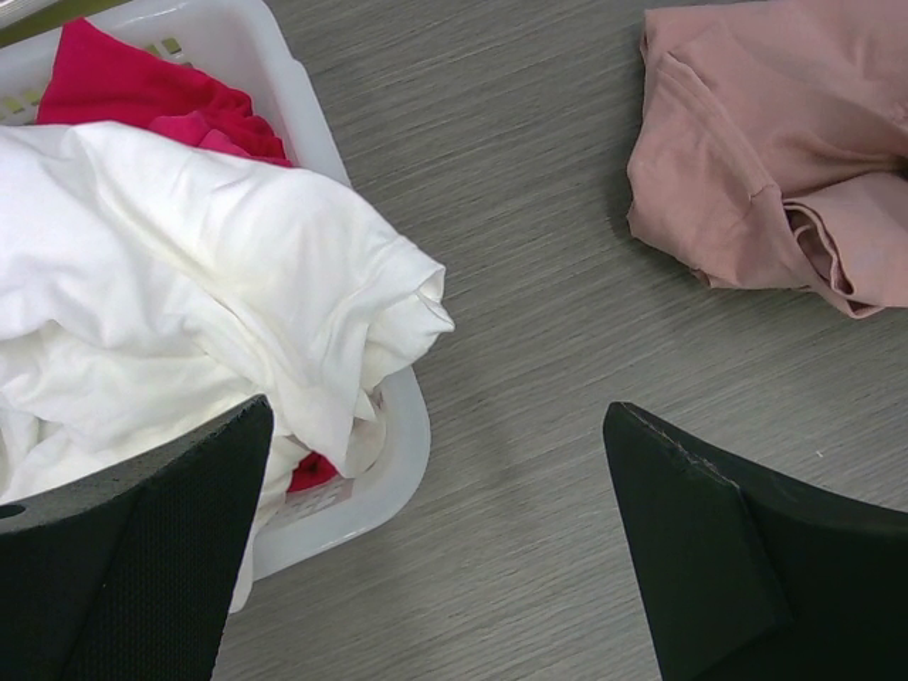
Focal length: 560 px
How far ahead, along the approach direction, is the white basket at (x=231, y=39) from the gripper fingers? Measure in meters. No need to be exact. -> 0.20m
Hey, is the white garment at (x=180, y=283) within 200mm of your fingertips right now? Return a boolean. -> True
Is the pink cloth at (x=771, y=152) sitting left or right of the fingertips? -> Right
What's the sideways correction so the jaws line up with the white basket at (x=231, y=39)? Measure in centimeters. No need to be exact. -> 10cm left
